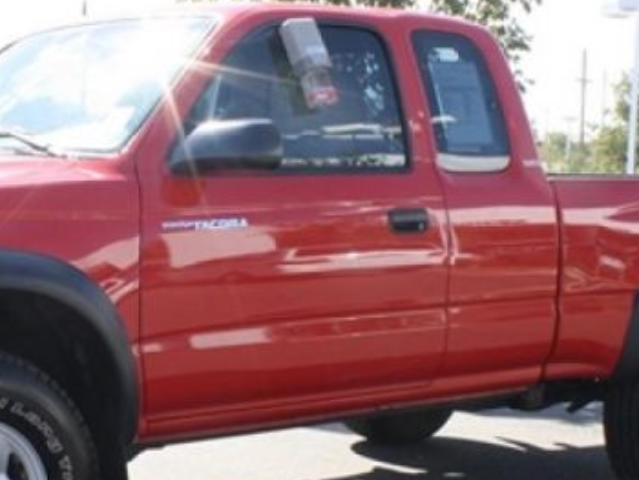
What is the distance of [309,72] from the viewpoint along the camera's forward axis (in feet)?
16.4

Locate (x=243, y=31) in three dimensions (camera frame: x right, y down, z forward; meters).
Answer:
(-0.26, -0.72, 4.95)

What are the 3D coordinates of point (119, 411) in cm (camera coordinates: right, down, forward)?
(-63, 54, 441)

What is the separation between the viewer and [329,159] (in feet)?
16.6

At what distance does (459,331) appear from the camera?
212 inches

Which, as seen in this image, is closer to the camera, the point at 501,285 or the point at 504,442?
the point at 501,285

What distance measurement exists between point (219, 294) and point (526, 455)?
11.5 feet

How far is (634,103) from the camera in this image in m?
23.6

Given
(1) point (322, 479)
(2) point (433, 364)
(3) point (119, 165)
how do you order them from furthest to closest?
(1) point (322, 479) > (2) point (433, 364) > (3) point (119, 165)

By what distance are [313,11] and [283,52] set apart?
256 millimetres

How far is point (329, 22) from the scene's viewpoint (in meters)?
5.30

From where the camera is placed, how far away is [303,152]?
4979 millimetres

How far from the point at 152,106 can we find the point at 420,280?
47.8 inches

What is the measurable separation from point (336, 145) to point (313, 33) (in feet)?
1.31

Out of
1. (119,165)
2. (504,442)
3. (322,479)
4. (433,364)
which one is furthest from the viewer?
(504,442)

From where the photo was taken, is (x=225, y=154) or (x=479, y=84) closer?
(x=225, y=154)

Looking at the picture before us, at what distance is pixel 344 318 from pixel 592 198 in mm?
1504

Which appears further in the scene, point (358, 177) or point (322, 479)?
point (322, 479)

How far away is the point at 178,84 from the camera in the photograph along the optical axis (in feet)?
15.5

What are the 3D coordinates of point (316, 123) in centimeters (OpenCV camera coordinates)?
(-1, -41, 506)

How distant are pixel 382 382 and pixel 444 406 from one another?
497 millimetres

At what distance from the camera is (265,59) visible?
500cm

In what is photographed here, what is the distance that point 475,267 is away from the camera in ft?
17.8
